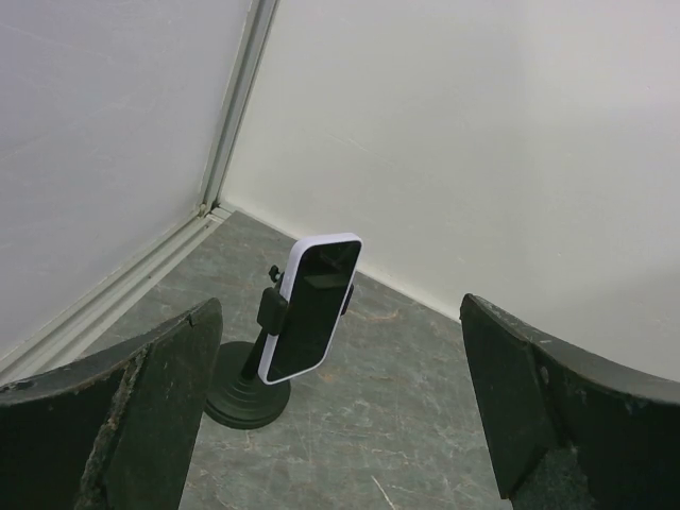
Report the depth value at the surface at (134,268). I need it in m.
0.583m
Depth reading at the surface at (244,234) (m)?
0.719m
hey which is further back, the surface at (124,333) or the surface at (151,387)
the surface at (124,333)
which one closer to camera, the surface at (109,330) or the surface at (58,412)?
the surface at (58,412)
